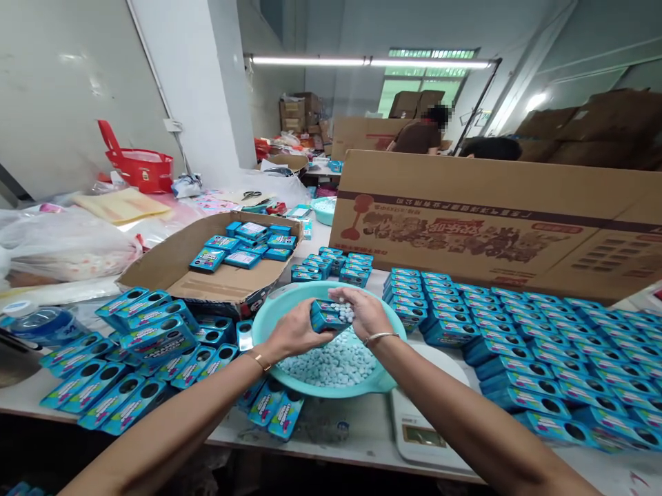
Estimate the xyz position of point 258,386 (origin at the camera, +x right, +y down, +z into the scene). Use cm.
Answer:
(-12.1, 30.6, 35.0)

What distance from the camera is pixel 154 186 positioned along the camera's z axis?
94.8 cm

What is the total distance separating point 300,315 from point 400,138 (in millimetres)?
2376

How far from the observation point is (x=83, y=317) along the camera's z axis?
1.648ft

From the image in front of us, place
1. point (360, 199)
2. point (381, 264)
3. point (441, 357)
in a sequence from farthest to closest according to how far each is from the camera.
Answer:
point (381, 264), point (360, 199), point (441, 357)

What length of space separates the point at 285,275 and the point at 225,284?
19.8 cm

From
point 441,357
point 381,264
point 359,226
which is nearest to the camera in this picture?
point 441,357

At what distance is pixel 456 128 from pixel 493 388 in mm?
7766

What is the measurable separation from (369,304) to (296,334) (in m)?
0.141

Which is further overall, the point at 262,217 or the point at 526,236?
the point at 262,217

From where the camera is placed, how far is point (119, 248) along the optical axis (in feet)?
2.145

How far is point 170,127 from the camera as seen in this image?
1.341m

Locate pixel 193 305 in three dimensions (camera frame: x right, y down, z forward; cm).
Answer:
(-28.9, 16.0, 43.0)

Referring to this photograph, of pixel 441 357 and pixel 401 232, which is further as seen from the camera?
pixel 401 232

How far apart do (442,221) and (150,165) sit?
120.1cm

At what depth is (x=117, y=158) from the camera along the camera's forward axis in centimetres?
85.7

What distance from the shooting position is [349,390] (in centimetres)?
35.2

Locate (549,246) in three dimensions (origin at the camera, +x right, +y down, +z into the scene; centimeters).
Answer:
(62.1, -0.4, 67.4)

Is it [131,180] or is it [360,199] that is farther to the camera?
[131,180]

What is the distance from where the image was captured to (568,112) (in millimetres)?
2736

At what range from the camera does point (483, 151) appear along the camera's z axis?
112.6cm

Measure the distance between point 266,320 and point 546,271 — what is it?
0.873 metres

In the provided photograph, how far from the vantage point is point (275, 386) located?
0.351 meters
